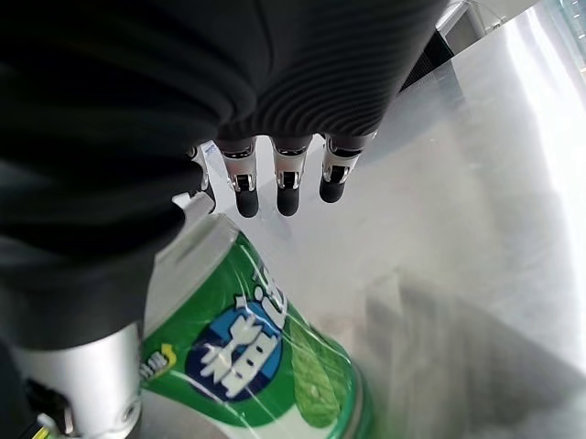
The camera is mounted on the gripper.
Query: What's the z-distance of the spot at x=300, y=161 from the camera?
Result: 0.116 meters
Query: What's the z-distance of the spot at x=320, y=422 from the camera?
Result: 0.102 meters
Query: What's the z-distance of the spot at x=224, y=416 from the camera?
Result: 0.093 meters
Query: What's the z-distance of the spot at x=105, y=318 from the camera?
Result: 0.063 meters
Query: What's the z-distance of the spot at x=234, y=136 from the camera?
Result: 0.084 meters
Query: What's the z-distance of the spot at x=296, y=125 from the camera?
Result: 0.078 meters
